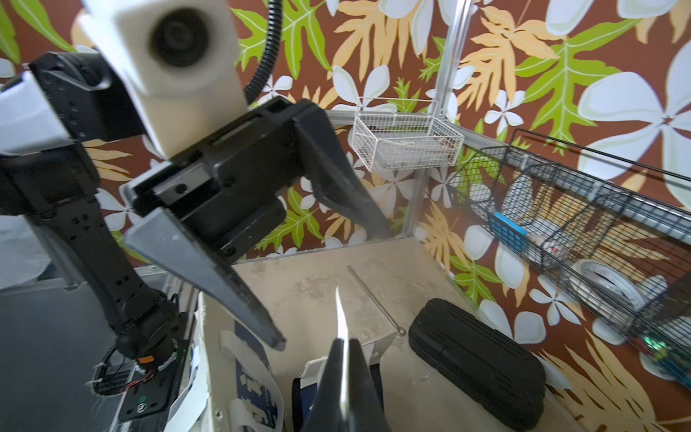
Input: How far is the surface at 211,53 from me, looking through this camera?
Output: 3.7 inches.
Input: Between the surface at 201,129 and the surface at 560,323, which is at greater depth?
Output: The surface at 560,323.
Input: Ranking the surface at 85,58 and the surface at 313,405 by distance from the camera, which comes out farther?
Output: The surface at 85,58.
Input: Along the viewing direction, how far away is the surface at 165,89?
Output: 3.5 inches.
Input: Where along the depth axis is the surface at 312,261, counting from the camera?
Output: 30.4 inches.
Input: What's the 3D distance the surface at 211,53 to the surface at 560,323?
Output: 27.5 inches.
